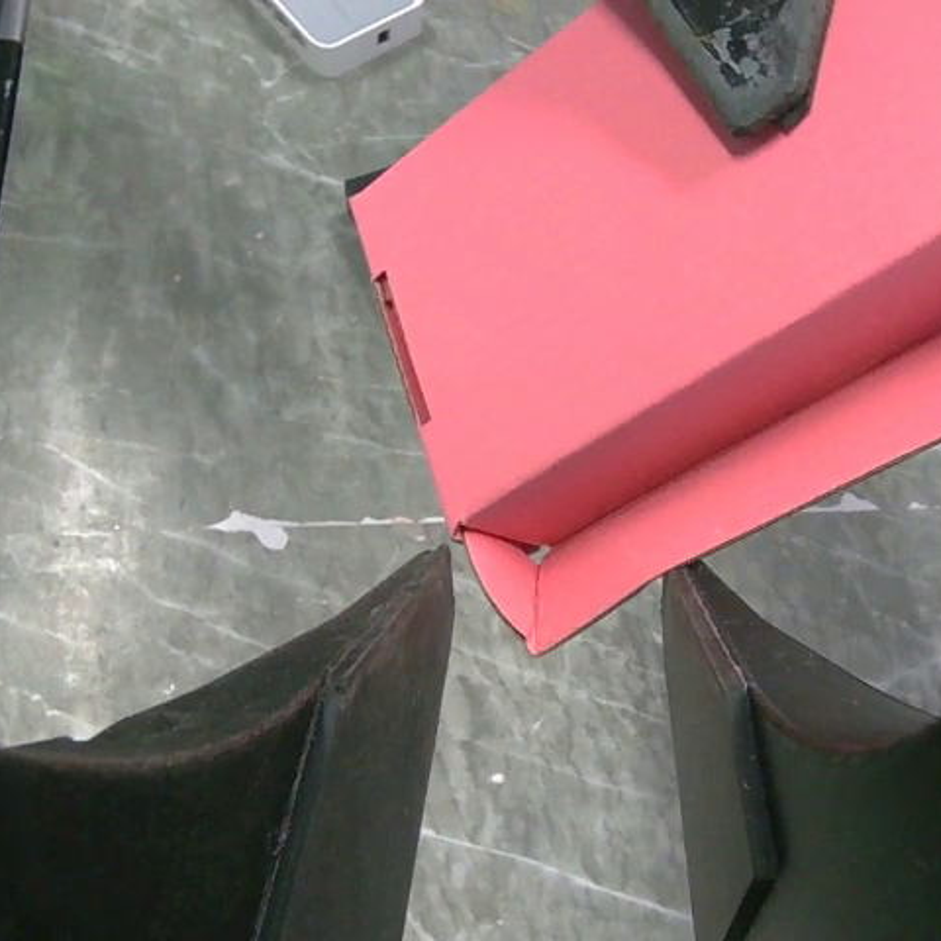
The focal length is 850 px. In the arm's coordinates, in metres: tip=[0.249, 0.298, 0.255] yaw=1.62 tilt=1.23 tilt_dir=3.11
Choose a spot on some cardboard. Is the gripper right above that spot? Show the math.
Cardboard: at (704, 318)
Where the gripper would land: (547, 584)
Offset right in the picture ≈ 0.017 m
Offset up in the picture ≈ 0.032 m
Picture right, in the arm's axes = (cos(yaw), sin(yaw)) = (cos(1.62), sin(1.62)) = (-0.049, 0.999)
Picture up, in the arm's axes = (-sin(yaw), cos(yaw)) = (-0.999, -0.049)
Move = offset right · picture right + offset up · picture up = 0.017 · (-0.049, 0.999) + 0.032 · (-0.999, -0.049) = (-0.033, 0.015) m
New position = tip + move = (0.249, 0.298) + (-0.033, 0.015) = (0.216, 0.313) m
Length of the move = √((-0.033)² + 0.015²) = 0.036 m
Lined up (within 0.02 m)? 0.036 ≥ 0.02, so no
